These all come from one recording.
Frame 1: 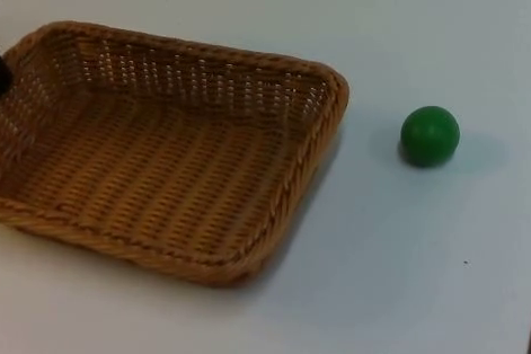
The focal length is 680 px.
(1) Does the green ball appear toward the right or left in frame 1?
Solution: Right.
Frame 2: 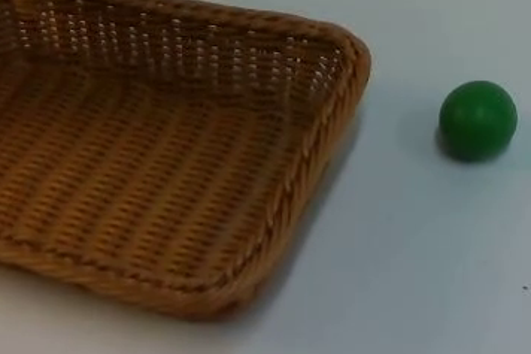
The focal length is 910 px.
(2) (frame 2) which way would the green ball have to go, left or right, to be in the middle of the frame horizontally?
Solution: Left.
